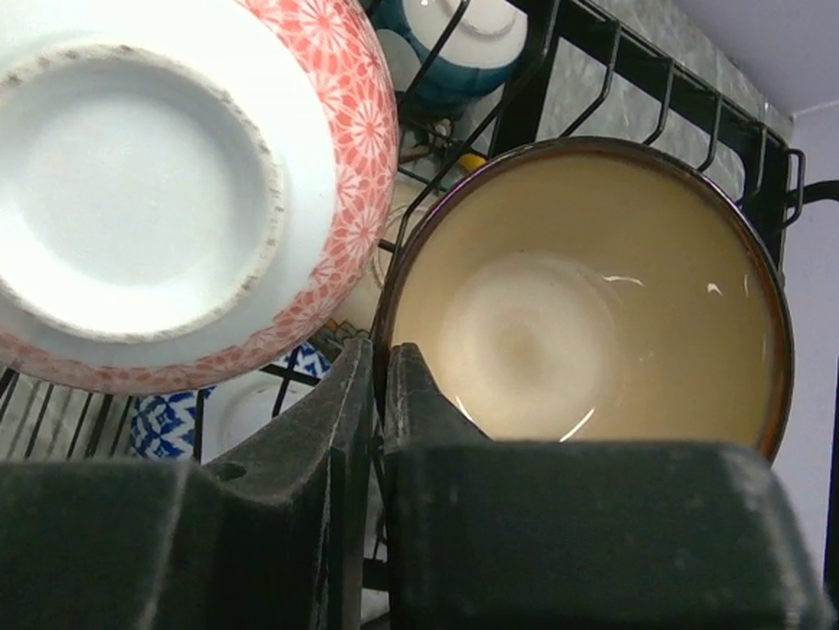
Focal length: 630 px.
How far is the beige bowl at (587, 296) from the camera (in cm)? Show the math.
Real span ≈ 10.2 cm
Edges: (392, 277), (784, 305)
Span in the image = √((784 − 392)² + (305 − 277)²) = 393 px
Depth = focal length × real span / span in the image = 630 × 10.2 / 393 = 16.4 cm
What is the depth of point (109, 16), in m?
0.093
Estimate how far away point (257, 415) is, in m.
0.295
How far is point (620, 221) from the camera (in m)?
0.167
